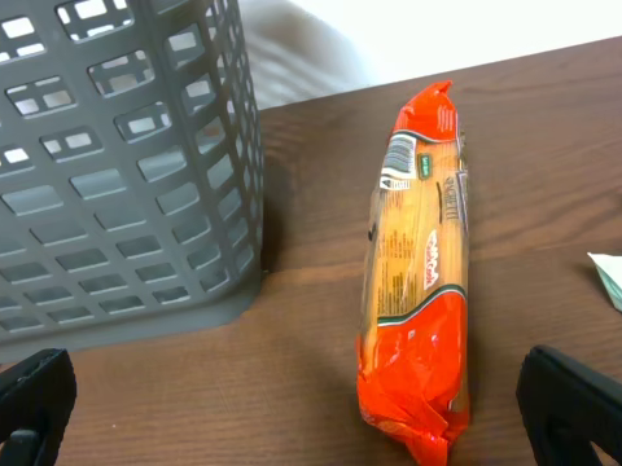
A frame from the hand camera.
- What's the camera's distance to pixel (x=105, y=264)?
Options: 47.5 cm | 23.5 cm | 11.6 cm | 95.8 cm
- 23.5 cm
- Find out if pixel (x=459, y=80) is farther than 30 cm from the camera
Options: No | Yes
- Yes
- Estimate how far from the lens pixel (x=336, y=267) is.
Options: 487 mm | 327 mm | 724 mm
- 327 mm
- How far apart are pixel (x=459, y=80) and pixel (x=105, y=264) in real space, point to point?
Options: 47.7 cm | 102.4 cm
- 47.7 cm
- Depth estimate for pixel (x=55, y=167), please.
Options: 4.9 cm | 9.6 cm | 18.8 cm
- 18.8 cm
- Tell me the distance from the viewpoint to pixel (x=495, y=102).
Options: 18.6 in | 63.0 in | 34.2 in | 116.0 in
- 18.6 in
